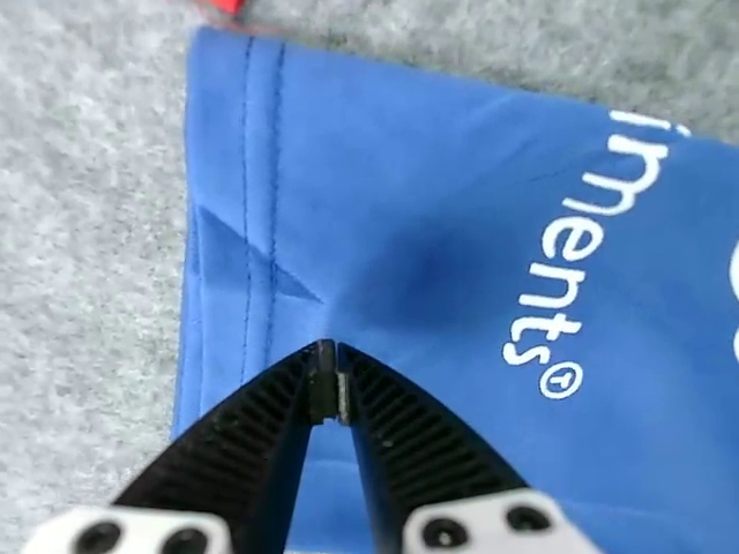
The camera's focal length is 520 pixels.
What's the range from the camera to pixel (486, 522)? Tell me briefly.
From the viewpoint of this photo, pixel (486, 522) is 7.3 centimetres away.

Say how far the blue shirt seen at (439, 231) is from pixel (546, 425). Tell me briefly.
The straight-line distance between the blue shirt seen at (439, 231) and pixel (546, 425) is 6.9 centimetres.

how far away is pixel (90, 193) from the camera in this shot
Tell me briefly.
Along the camera's viewing axis, pixel (90, 193) is 12.5 centimetres out.

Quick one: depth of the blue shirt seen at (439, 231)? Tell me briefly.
From the viewpoint of this photo, the blue shirt seen at (439, 231) is 12.4 centimetres away.

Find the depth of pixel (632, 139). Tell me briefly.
Looking through the camera, pixel (632, 139) is about 11.4 centimetres away.

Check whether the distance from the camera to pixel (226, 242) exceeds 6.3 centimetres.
yes

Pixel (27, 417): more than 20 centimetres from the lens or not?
no

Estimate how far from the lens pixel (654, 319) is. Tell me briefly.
Pixel (654, 319) is at a depth of 13.4 centimetres.

